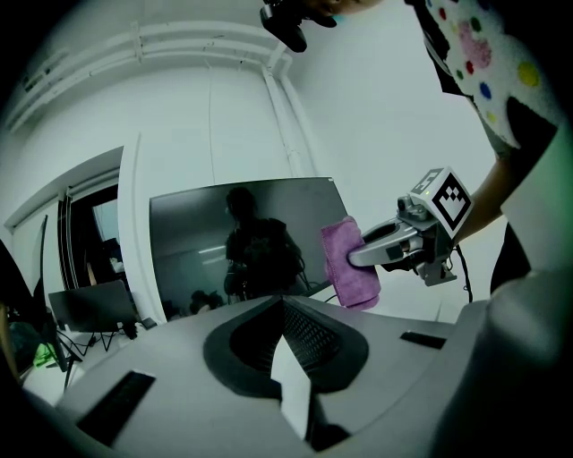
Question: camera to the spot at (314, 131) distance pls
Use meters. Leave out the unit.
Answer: 1.002

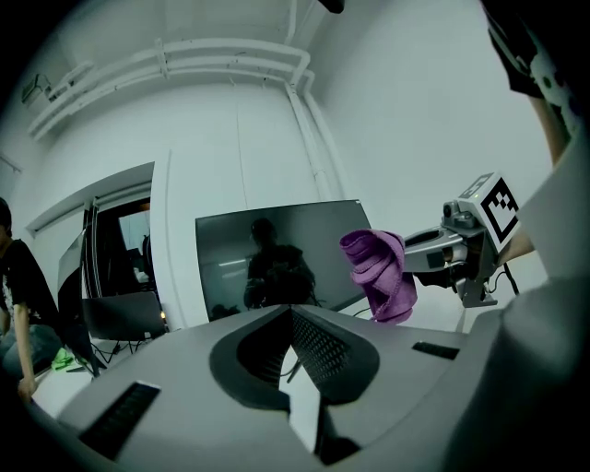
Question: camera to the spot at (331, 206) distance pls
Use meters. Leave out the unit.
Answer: 0.512

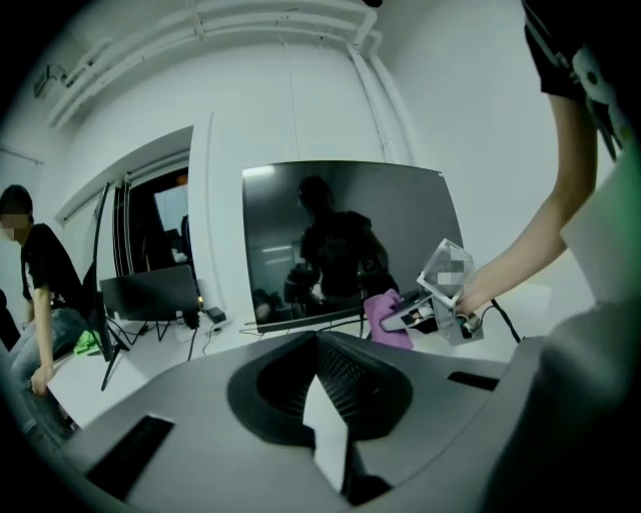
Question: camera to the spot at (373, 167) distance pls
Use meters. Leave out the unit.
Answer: 0.356

